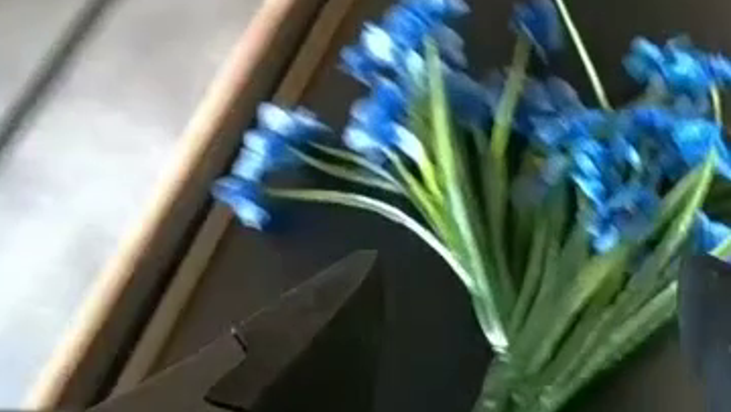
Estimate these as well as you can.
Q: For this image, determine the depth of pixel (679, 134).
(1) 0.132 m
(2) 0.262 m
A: 2
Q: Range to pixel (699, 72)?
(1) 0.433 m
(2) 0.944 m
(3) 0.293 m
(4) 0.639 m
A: 3
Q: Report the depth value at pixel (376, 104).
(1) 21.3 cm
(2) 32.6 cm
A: 2
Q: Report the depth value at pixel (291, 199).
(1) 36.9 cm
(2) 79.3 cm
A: 1
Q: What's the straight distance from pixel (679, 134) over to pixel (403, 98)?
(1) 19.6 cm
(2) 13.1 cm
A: 2
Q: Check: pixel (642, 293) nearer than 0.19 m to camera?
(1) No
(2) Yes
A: 1
